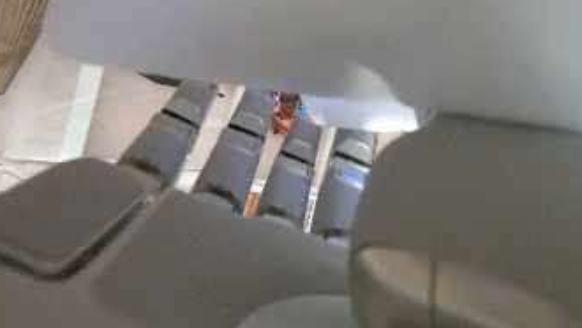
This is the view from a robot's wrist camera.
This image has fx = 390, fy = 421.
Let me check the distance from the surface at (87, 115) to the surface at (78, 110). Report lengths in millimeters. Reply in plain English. It comes to 9 mm.
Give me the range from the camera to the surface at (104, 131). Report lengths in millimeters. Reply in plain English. It's about 393 mm away.
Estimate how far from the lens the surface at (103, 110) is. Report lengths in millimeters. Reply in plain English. That's 386 mm.
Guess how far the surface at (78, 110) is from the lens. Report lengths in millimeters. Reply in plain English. Somewhere near 372 mm.
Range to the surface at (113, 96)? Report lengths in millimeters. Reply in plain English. The camera is 388 mm from the surface at (113, 96).
